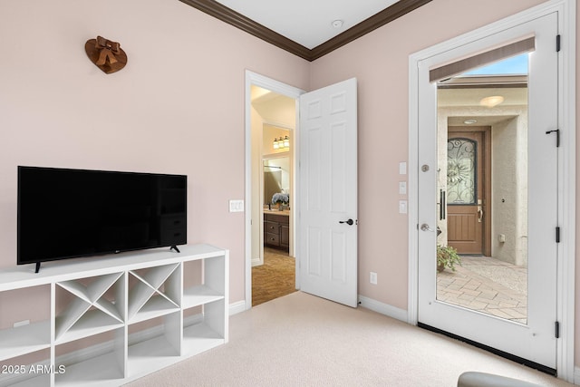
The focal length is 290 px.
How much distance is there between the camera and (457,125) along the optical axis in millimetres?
2408

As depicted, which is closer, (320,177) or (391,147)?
(391,147)

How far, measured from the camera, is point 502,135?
7.18 ft

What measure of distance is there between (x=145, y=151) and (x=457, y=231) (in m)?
2.66

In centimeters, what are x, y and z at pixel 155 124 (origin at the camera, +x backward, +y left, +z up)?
(-238, 111, 57)

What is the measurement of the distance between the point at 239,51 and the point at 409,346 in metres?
3.10

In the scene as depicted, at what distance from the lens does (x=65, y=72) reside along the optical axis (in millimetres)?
1964

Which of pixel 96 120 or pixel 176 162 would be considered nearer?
pixel 96 120

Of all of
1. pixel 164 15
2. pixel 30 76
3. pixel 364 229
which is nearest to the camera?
pixel 30 76

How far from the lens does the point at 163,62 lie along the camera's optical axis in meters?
2.42

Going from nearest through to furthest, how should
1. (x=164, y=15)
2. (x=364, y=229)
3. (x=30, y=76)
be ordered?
(x=30, y=76)
(x=164, y=15)
(x=364, y=229)

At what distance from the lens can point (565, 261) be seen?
1855mm

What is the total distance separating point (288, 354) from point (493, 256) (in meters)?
1.76

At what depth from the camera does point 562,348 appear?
6.13 ft

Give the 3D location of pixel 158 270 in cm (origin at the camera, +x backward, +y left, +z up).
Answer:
(-214, 98, -57)

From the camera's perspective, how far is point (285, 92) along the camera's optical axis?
338 cm

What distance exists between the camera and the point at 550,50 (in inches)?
75.4

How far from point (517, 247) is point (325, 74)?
2599 mm

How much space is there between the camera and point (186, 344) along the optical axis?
7.14 ft

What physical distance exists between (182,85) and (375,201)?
7.00 ft

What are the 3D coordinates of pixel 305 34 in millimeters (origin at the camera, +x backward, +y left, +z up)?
(-3225, -178, 1776)

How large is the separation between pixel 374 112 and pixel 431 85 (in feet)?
1.93

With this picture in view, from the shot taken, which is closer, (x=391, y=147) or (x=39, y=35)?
(x=39, y=35)
